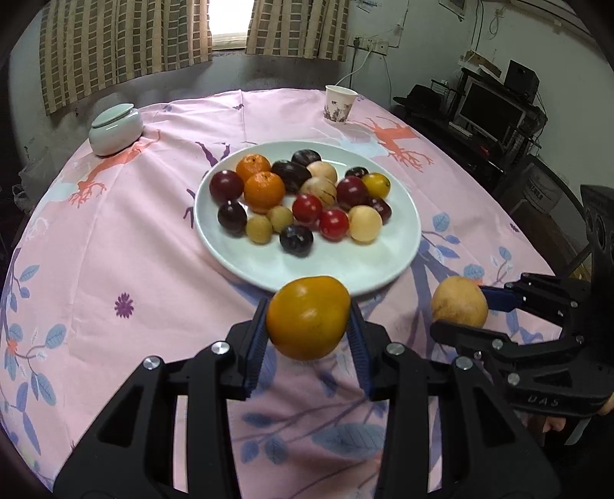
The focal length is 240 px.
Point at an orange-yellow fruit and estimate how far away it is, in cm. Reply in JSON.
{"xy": [307, 317], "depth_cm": 9.4}
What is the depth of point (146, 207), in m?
0.255
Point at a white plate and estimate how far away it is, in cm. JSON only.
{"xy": [338, 268], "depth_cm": 22.7}
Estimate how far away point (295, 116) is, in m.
0.488
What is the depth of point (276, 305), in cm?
9.9
